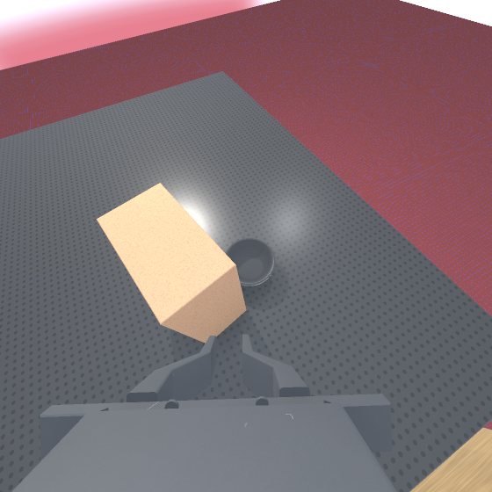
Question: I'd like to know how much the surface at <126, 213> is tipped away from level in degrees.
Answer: 0

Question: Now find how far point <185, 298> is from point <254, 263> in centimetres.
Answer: 24

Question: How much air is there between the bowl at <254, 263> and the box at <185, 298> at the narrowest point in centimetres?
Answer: 1

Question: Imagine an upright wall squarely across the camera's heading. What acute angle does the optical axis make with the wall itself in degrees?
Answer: 30

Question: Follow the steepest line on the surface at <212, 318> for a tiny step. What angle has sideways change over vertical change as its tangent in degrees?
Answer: 0

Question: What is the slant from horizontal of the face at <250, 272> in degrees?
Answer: 0

